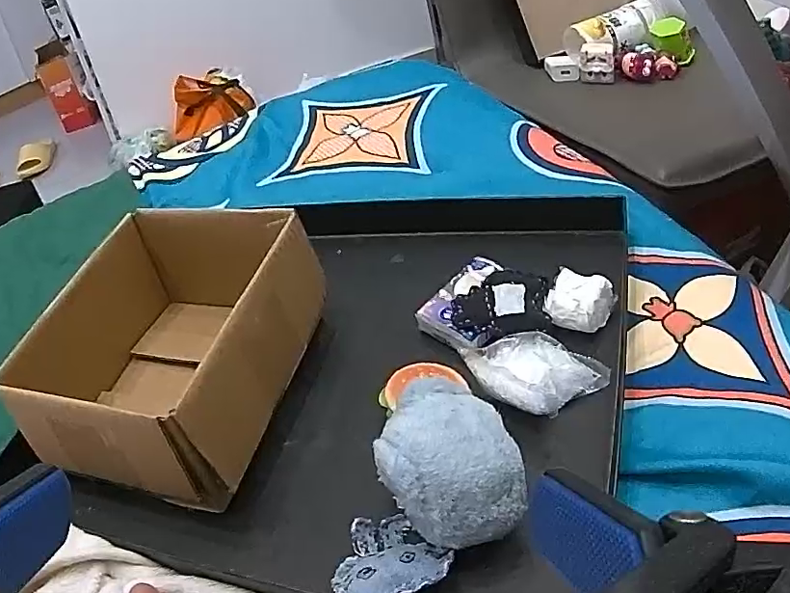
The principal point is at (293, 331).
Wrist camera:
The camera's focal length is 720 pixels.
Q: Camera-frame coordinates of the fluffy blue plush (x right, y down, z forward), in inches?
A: (2.9, 3.1, 13.5)
